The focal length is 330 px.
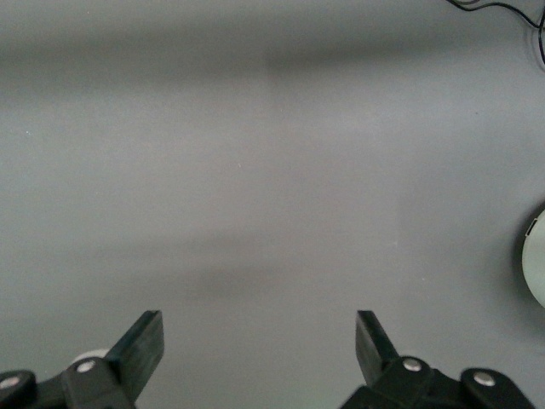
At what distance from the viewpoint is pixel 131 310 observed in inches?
25.55

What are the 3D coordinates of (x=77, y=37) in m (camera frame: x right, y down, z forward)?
(-0.340, -0.289, 0.561)

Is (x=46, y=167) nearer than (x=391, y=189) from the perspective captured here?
No

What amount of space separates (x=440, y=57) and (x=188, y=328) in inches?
26.00

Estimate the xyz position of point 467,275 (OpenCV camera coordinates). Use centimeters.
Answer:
(34.7, 12.5, 58.7)

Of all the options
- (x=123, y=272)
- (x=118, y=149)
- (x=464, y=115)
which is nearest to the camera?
(x=464, y=115)

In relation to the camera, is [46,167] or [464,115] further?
[46,167]

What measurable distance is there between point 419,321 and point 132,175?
0.594 meters

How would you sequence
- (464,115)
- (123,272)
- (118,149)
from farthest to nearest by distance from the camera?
(123,272), (118,149), (464,115)

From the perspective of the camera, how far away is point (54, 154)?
0.602 m

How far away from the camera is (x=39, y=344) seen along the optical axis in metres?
0.680

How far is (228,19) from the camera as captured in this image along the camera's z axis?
1.764 ft

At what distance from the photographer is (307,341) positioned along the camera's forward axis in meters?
0.633

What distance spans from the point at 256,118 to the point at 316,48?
0.149 m

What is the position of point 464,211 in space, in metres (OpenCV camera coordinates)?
(0.328, 0.010, 0.566)

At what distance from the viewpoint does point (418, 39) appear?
52.3 cm

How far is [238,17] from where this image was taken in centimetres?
53.6

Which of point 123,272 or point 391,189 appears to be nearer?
point 391,189

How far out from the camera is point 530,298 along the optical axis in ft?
1.921

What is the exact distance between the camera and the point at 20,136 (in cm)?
60.1

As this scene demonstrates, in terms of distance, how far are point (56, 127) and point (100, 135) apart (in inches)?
3.27

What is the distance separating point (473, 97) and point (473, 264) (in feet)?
0.941

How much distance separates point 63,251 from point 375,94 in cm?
64.8
